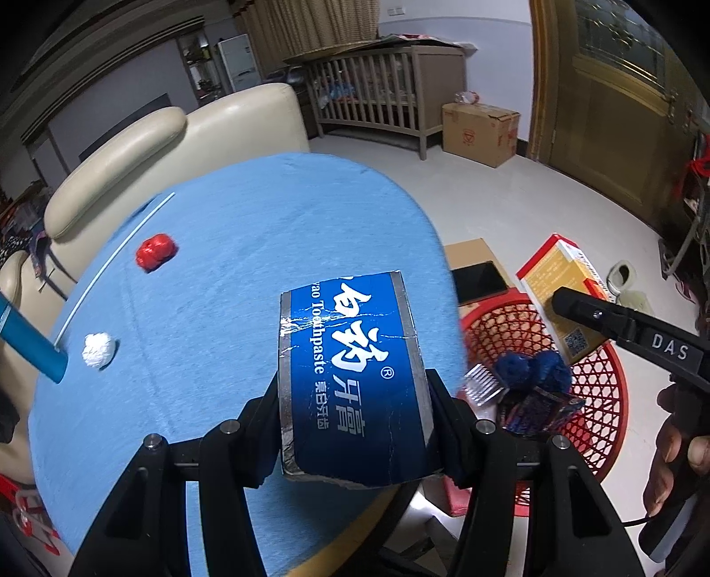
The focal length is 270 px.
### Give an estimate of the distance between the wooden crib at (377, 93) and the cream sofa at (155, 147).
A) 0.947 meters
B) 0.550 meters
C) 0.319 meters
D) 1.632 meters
D

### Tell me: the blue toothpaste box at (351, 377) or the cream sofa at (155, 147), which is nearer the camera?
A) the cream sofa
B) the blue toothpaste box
B

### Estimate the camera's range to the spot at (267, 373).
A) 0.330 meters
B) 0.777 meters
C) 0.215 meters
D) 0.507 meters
C

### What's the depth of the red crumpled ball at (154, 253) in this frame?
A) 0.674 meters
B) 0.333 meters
B

